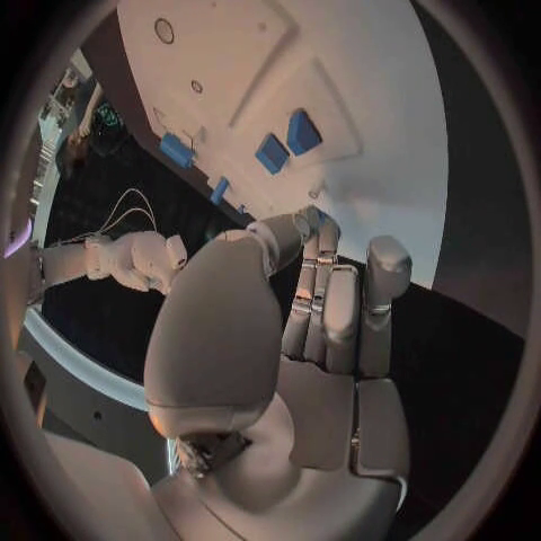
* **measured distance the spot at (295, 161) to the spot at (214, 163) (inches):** 7
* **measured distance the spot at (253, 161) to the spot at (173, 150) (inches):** 6
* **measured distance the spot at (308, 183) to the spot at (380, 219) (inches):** 3
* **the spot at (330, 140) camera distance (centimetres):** 8
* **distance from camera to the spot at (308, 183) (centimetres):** 14
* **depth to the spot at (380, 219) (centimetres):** 12
